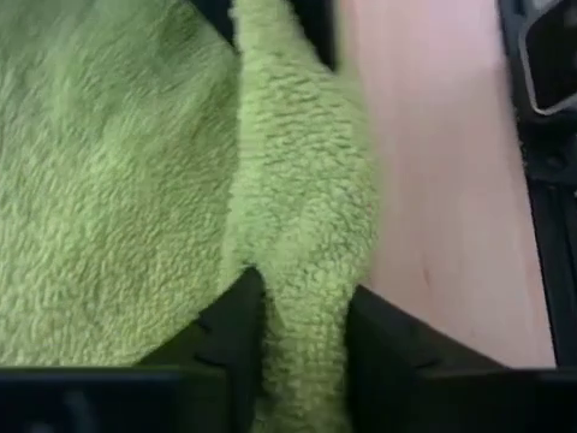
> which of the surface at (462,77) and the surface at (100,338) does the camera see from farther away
surface at (462,77)
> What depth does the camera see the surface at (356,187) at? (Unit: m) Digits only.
0.103
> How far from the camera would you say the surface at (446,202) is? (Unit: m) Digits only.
0.142
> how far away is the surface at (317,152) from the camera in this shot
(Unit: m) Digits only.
0.105
